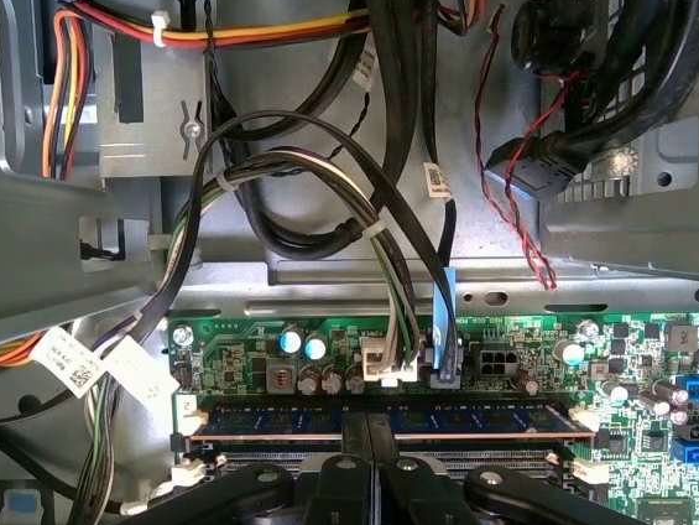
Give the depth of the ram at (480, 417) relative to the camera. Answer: About 7.4 inches
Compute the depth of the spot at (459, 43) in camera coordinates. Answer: About 7.6 inches
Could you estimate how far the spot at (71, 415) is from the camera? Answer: About 7.9 inches
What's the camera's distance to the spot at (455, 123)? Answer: About 7.8 inches
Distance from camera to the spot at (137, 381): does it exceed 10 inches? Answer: No
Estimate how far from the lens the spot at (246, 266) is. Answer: About 7.6 inches
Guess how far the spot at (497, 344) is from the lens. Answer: About 7.5 inches
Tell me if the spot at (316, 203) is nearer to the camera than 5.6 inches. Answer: No
